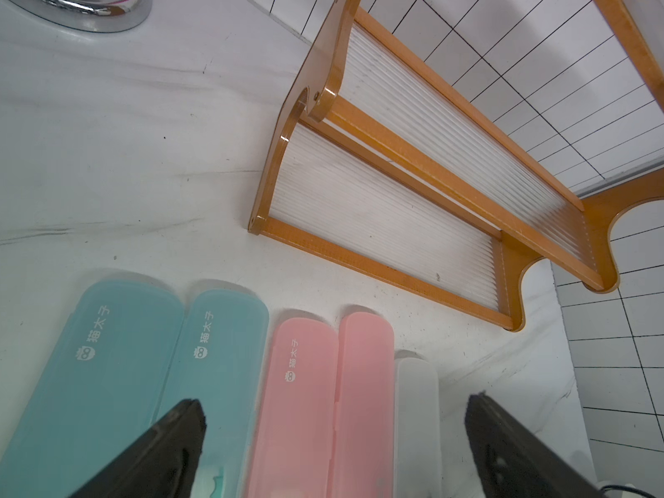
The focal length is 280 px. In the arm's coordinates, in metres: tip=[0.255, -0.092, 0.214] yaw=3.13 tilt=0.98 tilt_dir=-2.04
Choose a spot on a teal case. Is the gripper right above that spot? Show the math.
Teal case: at (214, 372)
Where the gripper would land: (208, 383)
Error right in the image ≈ 0.004 m
Error up in the image ≈ 0.008 m
Image right, in the arm's axes = (cos(yaw), sin(yaw)) = (cos(3.13), sin(3.13)) = (-1.000, 0.012)
Image up, in the arm's axes = (-sin(yaw), cos(yaw)) = (-0.012, -1.000)
Move = error right × image right + error up × image up = 0.004 × (-1.000, 0.012) + 0.008 × (-0.012, -1.000) = (-0.004, -0.008) m
Goal = tip + move = (0.255, -0.092) + (-0.004, -0.008) = (0.251, -0.100) m
Length of the move = √((-0.004)² + (-0.008)²) = 0.009 m
Lined up (within 0.02 m)? 0.009 < 0.02, so yes
